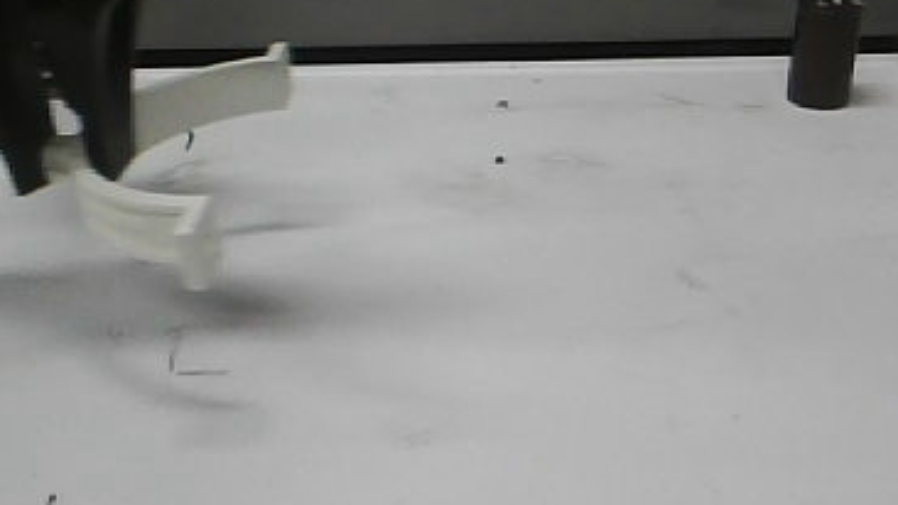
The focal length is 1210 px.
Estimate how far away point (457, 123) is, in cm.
59.0
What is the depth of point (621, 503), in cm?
34.3
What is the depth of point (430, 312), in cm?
43.5
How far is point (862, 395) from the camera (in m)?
0.388
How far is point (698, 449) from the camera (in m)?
0.364
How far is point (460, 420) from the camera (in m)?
0.378
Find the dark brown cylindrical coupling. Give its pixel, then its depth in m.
(825, 52), 0.577 m
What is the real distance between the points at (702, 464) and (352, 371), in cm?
11.8
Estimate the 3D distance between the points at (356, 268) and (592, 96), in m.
0.203
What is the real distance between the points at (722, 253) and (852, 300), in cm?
5.2
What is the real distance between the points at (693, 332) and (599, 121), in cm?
18.5
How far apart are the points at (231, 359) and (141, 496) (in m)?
0.070
